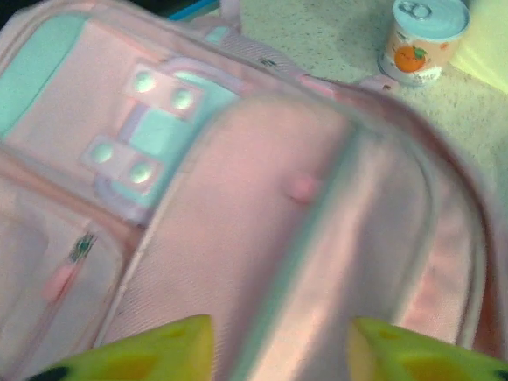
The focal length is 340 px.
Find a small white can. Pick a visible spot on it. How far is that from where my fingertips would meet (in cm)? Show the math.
Where the fingertips would meet: pixel (280, 335), depth ≈ 9.3 cm
Small white can: pixel (427, 30), depth ≈ 33.0 cm
Forward = object depth − fingertip depth = 33.0 − 9.3 = 23.7 cm
Right of the fingertips ≈ 14.8 cm
Down from the fingertips ≈ -21.0 cm
Straight-line distance = √(forward² + right² + down²) = √(23.7² + 14.8² + (-21.0)²) = 35.0 cm
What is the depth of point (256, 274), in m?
0.22
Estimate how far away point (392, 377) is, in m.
0.06
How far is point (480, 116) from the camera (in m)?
0.36
